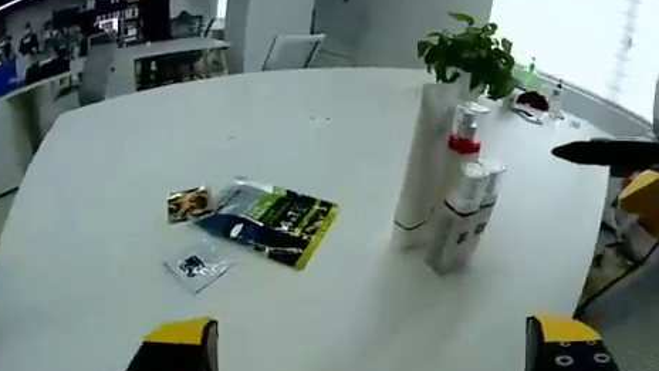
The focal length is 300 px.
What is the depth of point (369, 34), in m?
3.039
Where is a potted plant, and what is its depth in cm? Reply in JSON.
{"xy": [472, 57], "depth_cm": 90.4}
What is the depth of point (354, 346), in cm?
22.9
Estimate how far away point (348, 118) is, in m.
0.706
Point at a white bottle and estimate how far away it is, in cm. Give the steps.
Location: (449, 250)
Edges: (436, 213), (474, 221)
Span in the image = sqrt((474 - 436)^2 + (221 - 213)^2) = 39 px
Actual span ≈ 3.9 cm
Distance from the camera = focal length * actual span / span in the image = 300 * 3.9 / 39 = 30.0 cm
